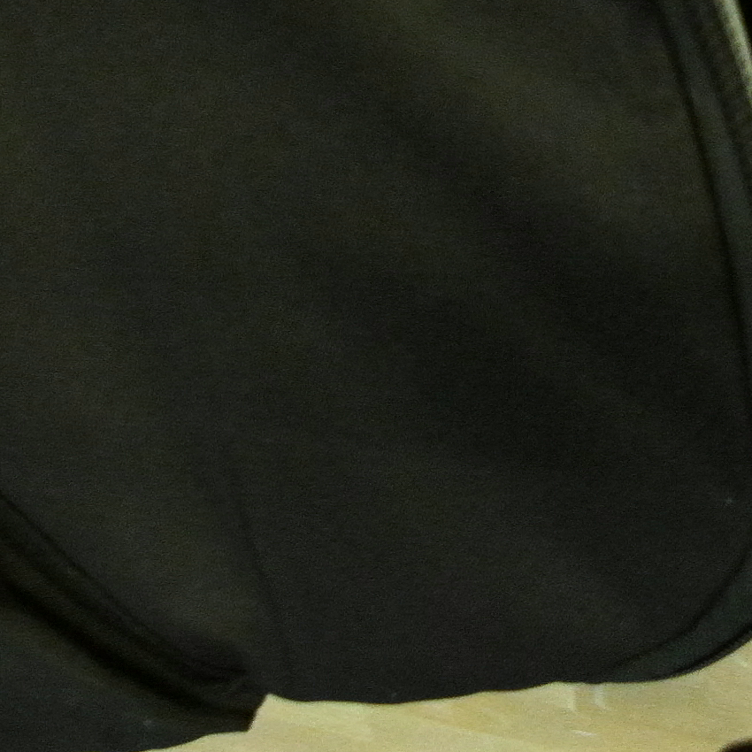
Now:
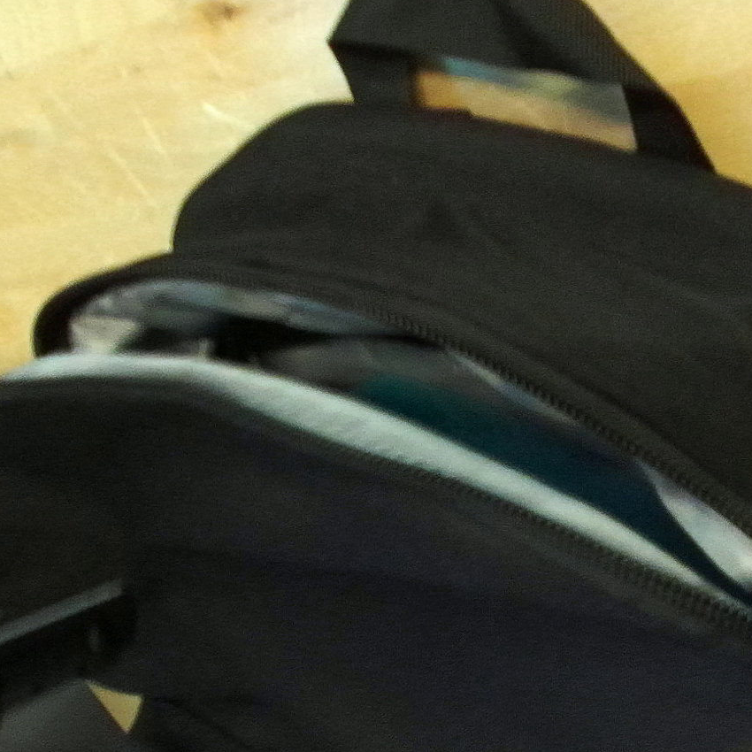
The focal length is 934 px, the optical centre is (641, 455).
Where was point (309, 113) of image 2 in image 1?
out of view
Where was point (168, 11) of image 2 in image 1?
out of view
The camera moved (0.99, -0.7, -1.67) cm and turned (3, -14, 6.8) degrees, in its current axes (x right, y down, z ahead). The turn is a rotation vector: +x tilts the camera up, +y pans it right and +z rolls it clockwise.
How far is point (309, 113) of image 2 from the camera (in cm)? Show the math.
Same point in image 1: out of view, so can't triangulate
Estimated depth ≈ 29.5 cm
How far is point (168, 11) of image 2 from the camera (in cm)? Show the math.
Same point in image 1: out of view, so can't triangulate
Estimated depth ≈ 31.8 cm
